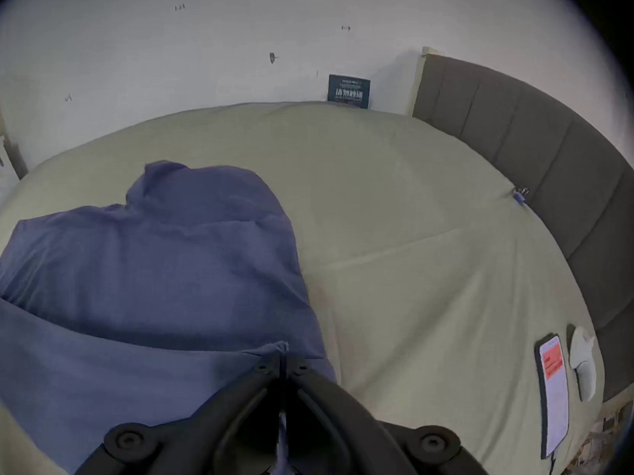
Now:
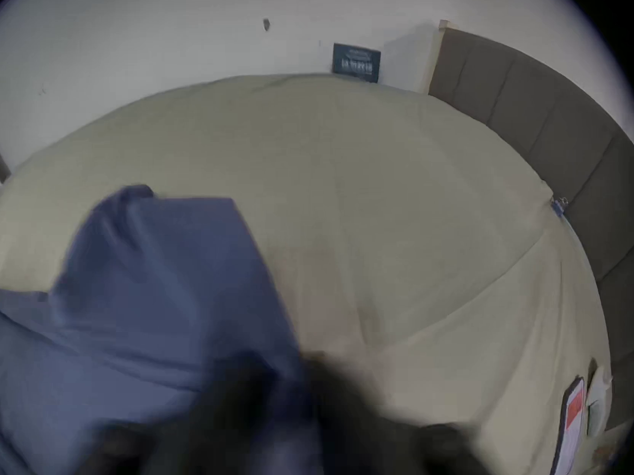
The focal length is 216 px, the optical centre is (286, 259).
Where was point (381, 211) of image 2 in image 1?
[343, 193]
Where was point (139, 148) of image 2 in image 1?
[171, 155]
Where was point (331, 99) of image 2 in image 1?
[321, 123]
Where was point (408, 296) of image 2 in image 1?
[357, 237]
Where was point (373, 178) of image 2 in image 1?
[341, 175]
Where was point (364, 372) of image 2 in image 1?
[325, 275]
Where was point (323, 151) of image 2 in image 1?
[308, 160]
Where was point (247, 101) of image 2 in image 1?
[255, 124]
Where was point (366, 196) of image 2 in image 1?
[334, 185]
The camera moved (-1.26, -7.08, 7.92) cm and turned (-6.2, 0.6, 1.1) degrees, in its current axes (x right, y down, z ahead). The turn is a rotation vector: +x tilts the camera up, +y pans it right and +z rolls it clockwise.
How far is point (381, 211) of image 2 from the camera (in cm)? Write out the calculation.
Match in image 1: (343, 193)
Lens distortion: too large to triangulate
Depth by eye: about 16.8 cm
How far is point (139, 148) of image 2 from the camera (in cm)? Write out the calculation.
Match in image 1: (171, 155)
Lens distortion: too large to triangulate
Depth by eye: about 24.9 cm
